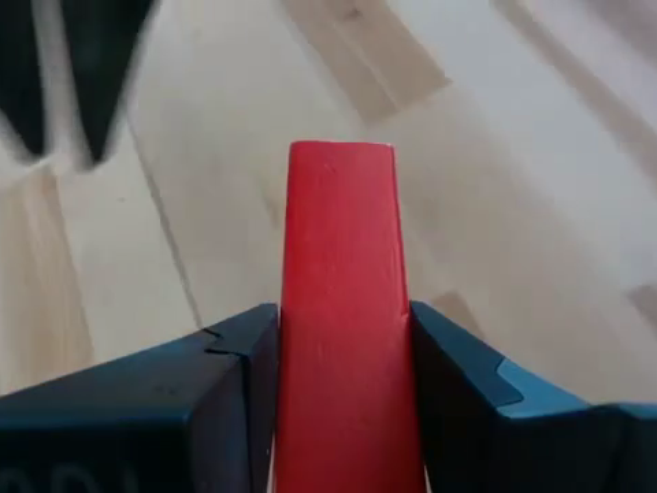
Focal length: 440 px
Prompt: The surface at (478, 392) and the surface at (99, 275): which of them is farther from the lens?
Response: The surface at (99, 275) is more distant.

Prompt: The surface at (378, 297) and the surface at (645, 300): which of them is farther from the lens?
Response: The surface at (645, 300) is more distant.

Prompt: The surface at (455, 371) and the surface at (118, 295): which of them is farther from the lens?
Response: The surface at (118, 295) is more distant.

